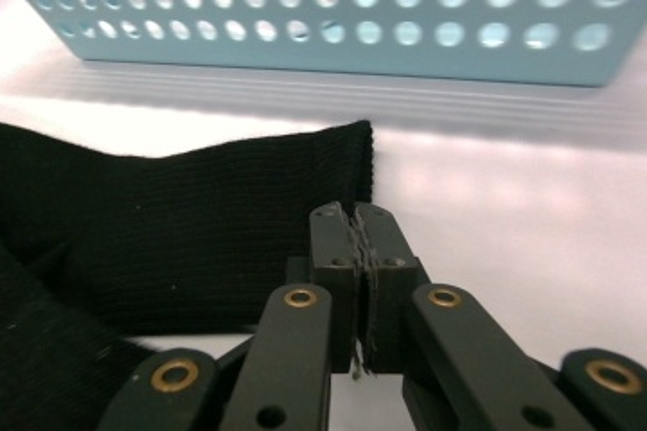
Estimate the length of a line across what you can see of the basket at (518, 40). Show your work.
True size: about 25.7 cm
Opposite edges: (67, 43), (633, 43)
Size in the image = 633 - 67 = 566 px
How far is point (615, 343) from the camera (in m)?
0.099
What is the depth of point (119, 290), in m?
0.115
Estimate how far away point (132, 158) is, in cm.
16.5
